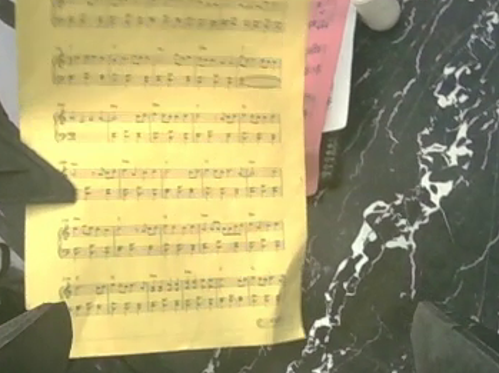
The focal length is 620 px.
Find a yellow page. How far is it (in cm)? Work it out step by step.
Location: (160, 22)
Edges: (31, 144), (302, 153)
Span in the image = sqrt((302 - 31)^2 + (153 - 144)^2) = 271 px
Real span ≈ 20.1 cm
Distance from the camera = focal length * real span / span in the image = 620 * 20.1 / 271 = 46.0 cm
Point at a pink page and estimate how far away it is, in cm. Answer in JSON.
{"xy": [329, 0], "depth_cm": 58.5}
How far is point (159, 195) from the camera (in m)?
0.454
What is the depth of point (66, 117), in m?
0.444
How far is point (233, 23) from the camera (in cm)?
45.7
